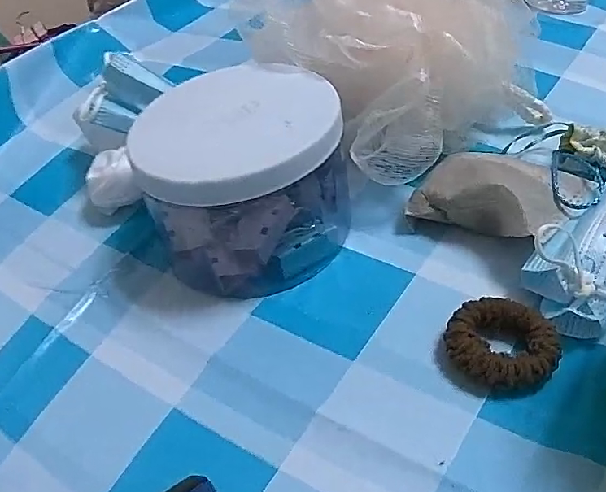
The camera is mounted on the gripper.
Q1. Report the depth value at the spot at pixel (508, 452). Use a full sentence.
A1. The distance from the camera to the spot at pixel (508, 452) is 21.1 centimetres.

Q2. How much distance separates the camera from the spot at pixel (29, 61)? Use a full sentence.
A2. Seen from the camera, the spot at pixel (29, 61) lies at a depth of 44.1 centimetres.

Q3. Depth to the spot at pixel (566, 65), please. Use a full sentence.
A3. The image puts the spot at pixel (566, 65) at a depth of 41.7 centimetres.

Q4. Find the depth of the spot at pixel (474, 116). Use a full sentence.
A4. In camera coordinates, the spot at pixel (474, 116) has a depth of 30.9 centimetres.

